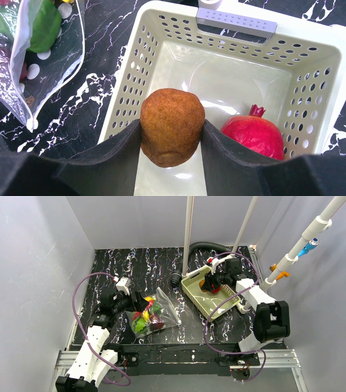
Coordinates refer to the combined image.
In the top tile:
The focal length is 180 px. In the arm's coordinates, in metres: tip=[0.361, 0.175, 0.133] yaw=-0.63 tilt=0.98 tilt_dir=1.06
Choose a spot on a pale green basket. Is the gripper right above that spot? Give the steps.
Pale green basket: at (236, 22)
Where the gripper would land: (163, 120)
Error right in the picture ≈ 0.068 m
Error up in the picture ≈ 0.097 m
Picture right, in the arm's axes = (cos(yaw), sin(yaw)) = (cos(-0.63), sin(-0.63)) = (0.808, -0.589)
Picture up, in the arm's axes = (-sin(yaw), cos(yaw)) = (0.589, 0.808)
Move = error right × picture right + error up × picture up = 0.068 × (0.808, -0.589) + 0.097 × (0.589, 0.808) = (0.112, 0.038) m
Target = tip + move = (0.361, 0.175) + (0.112, 0.038) = (0.473, 0.213) m
Length of the move = √(0.112² + 0.038²) = 0.118 m
Lined up (within 0.02 m)? 0.118 ≥ 0.02, so no
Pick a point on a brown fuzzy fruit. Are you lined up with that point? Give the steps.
Brown fuzzy fruit: at (172, 118)
Where the gripper would land: (163, 120)
Error right in the picture ≈ 0.011 m
Error up in the picture ≈ 0.002 m
Picture right, in the arm's axes = (cos(yaw), sin(yaw)) = (cos(-0.63), sin(-0.63)) = (0.808, -0.589)
Picture up, in the arm's axes = (-sin(yaw), cos(yaw)) = (0.589, 0.808)
Move = error right × picture right + error up × picture up = 0.011 × (0.808, -0.589) + 0.002 × (0.589, 0.808) = (0.010, -0.005) m
Target = tip + move = (0.361, 0.175) + (0.010, -0.005) = (0.371, 0.170) m
Length of the move = √(0.010² + (-0.005)²) = 0.011 m
Lined up (within 0.02 m)? 0.011 < 0.02, so yes
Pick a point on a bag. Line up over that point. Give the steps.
Bag: at (24, 82)
Where the gripper would land: (163, 120)
Error right in the picture ≈ -0.286 m
Error up in the picture ≈ 0.068 m
Picture right, in the arm's axes = (cos(yaw), sin(yaw)) = (cos(-0.63), sin(-0.63)) = (0.808, -0.589)
Picture up, in the arm's axes = (-sin(yaw), cos(yaw)) = (0.589, 0.808)
Move = error right × picture right + error up × picture up = -0.286 × (0.808, -0.589) + 0.068 × (0.589, 0.808) = (-0.191, 0.223) m
Target = tip + move = (0.361, 0.175) + (-0.191, 0.223) = (0.170, 0.398) m
Length of the move = √((-0.191)² + 0.223²) = 0.294 m
Lined up before the move (within 0.02 m)? 0.294 ≥ 0.02, so no
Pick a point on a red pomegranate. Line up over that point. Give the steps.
Red pomegranate: at (253, 134)
Where the gripper would land: (163, 120)
Error right in the picture ≈ 0.083 m
Error up in the picture ≈ -0.017 m
Picture right, in the arm's axes = (cos(yaw), sin(yaw)) = (cos(-0.63), sin(-0.63)) = (0.808, -0.589)
Picture up, in the arm's axes = (-sin(yaw), cos(yaw)) = (0.589, 0.808)
Move = error right × picture right + error up × picture up = 0.083 × (0.808, -0.589) + (-0.017) × (0.589, 0.808) = (0.057, -0.063) m
Target = tip + move = (0.361, 0.175) + (0.057, -0.063) = (0.418, 0.112) m
Length of the move = √(0.057² + (-0.063)²) = 0.085 m
Lined up before the move (within 0.02 m)? 0.085 ≥ 0.02, so no
